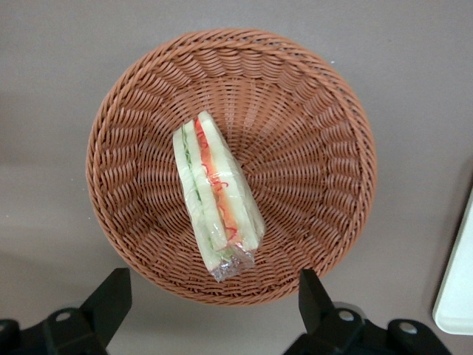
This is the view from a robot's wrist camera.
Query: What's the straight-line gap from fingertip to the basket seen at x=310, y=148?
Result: It measures 20.1 centimeters.
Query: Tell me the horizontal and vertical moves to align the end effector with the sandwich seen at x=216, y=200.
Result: That's 0.6 centimeters left and 2.2 centimeters up.
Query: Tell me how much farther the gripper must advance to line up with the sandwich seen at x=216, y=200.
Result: About 8.7 centimeters, forward only.
